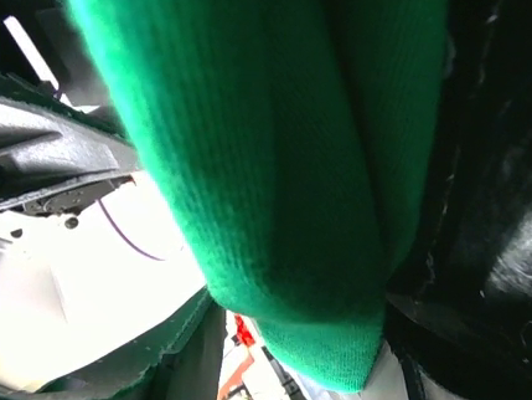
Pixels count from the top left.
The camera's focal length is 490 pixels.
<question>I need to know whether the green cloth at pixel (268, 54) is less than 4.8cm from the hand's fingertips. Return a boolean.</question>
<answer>False</answer>
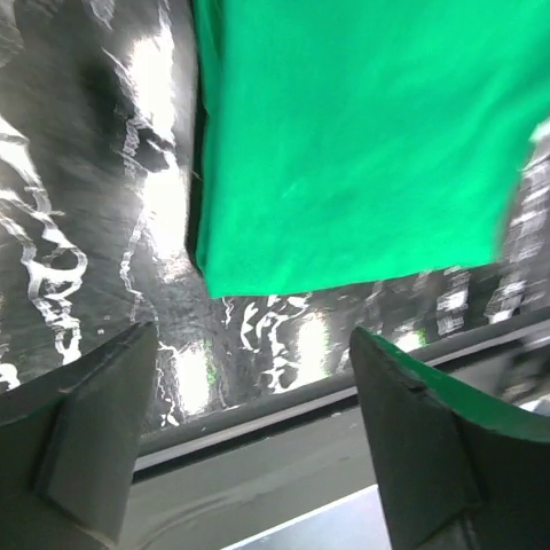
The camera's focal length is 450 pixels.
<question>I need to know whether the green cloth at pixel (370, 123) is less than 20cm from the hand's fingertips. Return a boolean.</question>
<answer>True</answer>
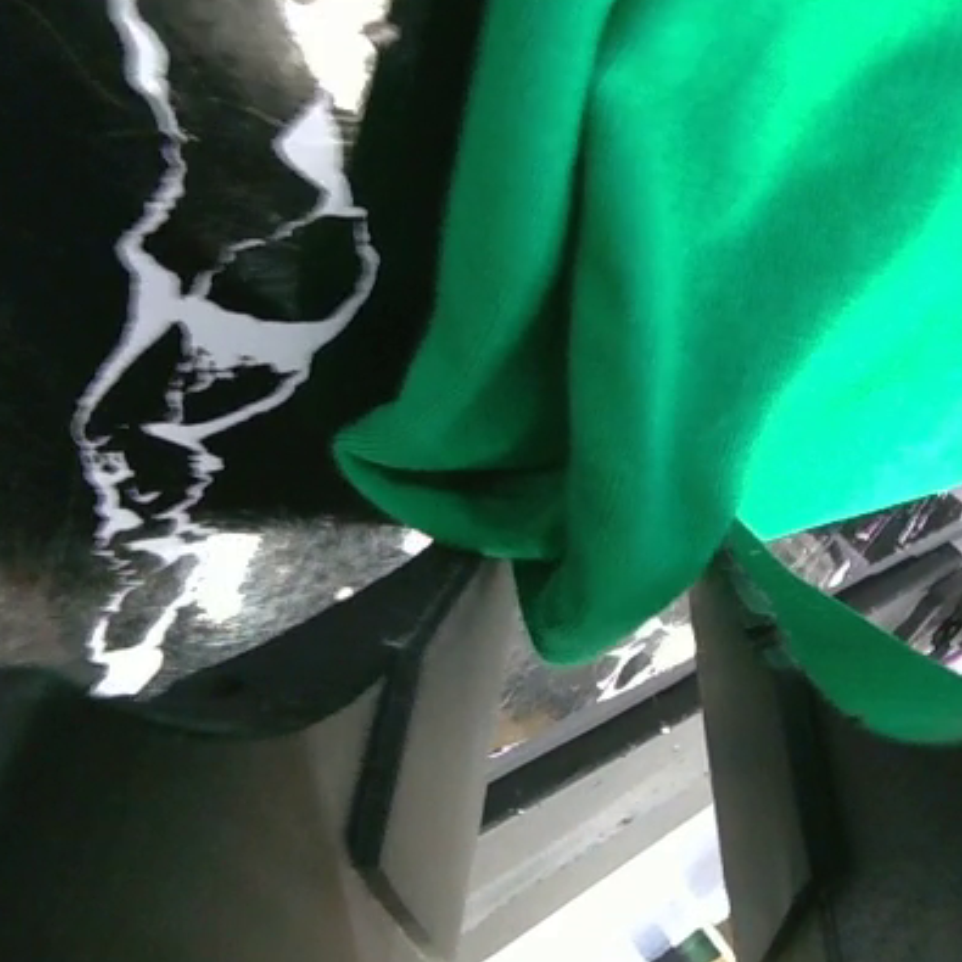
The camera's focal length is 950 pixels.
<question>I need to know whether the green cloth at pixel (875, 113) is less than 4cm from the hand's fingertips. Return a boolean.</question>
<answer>False</answer>
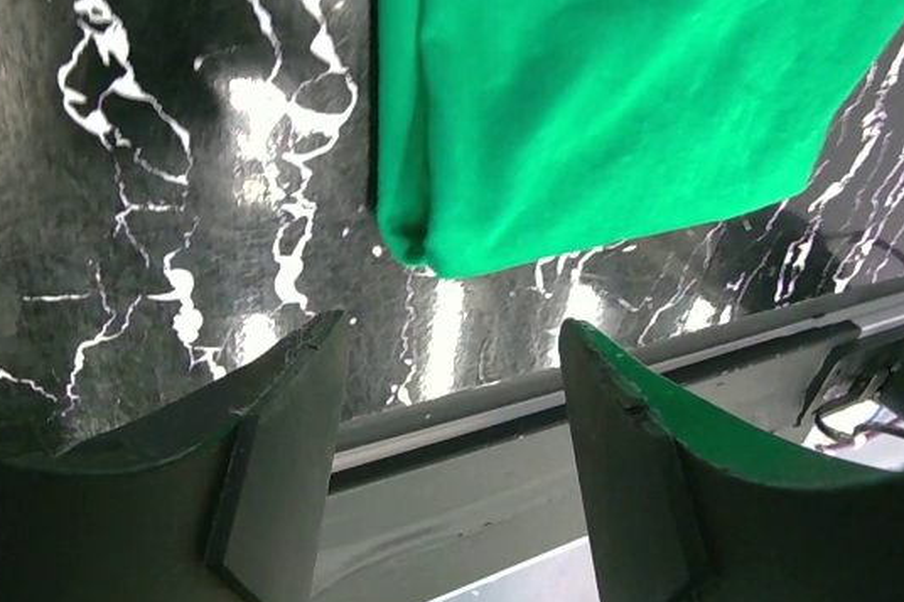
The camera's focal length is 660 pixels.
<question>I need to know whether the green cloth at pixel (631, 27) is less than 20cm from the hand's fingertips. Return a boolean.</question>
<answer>True</answer>
